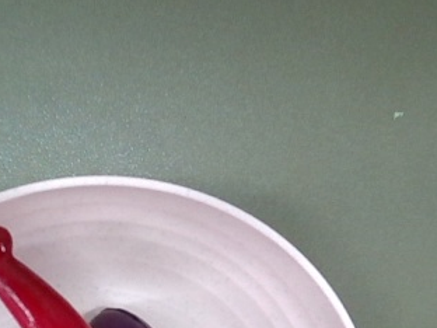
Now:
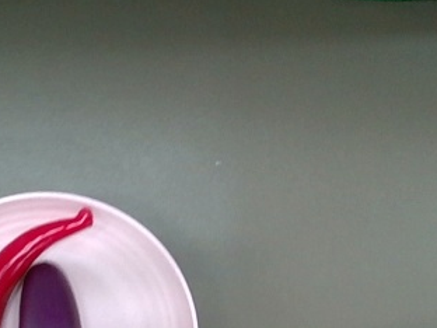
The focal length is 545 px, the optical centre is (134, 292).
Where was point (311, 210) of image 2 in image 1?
out of view
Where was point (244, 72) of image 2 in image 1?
out of view
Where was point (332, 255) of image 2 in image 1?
out of view
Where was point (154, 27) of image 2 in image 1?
out of view
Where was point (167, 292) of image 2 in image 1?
out of view
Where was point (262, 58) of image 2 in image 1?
out of view
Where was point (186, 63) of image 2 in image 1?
out of view
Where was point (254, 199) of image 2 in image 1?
out of view
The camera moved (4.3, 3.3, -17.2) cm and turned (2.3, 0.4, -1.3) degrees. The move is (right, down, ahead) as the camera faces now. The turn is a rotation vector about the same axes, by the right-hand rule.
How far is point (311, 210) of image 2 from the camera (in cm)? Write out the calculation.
Match in image 1: out of view, so can't triangulate
Depth ≈ 39.9 cm
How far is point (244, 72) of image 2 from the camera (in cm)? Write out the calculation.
Match in image 1: out of view, so can't triangulate
Depth ≈ 38.1 cm
